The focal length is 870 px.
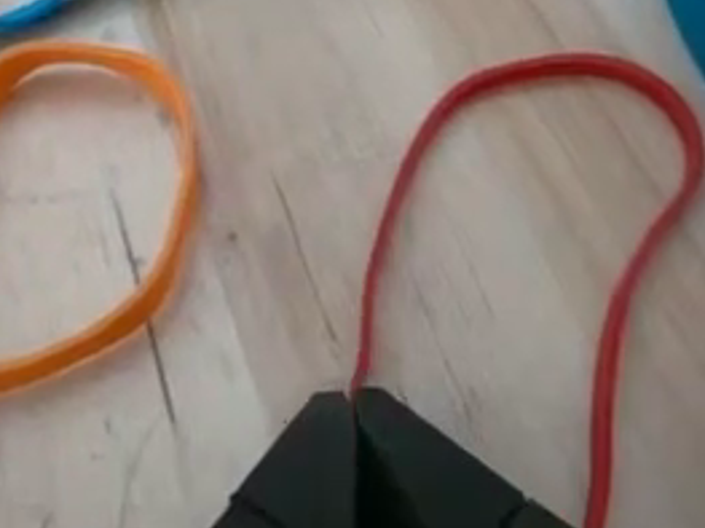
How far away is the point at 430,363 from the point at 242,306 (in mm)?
26

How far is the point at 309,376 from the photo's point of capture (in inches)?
4.42

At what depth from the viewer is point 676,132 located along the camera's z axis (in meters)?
0.131

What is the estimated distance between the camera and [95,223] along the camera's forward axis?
12.1 centimetres

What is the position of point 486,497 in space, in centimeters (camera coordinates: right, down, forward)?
(1.1, 2.0, 7.7)

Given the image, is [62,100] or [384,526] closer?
[384,526]

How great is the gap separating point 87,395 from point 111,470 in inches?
0.42

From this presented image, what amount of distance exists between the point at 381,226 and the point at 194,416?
1.46 inches

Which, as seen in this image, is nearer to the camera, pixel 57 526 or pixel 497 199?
pixel 57 526

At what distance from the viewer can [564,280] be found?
0.120 m

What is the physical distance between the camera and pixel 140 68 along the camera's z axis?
0.429 feet

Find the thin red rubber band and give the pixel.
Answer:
(628, 290)

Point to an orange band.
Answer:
(12, 239)

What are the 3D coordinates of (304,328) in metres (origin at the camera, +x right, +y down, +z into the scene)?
(-0.007, 0.009, 0.115)

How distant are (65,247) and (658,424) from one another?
0.082m

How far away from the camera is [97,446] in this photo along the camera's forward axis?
0.107 metres

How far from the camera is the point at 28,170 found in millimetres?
125

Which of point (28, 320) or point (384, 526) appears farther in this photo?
point (28, 320)

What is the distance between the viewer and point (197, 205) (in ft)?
0.404
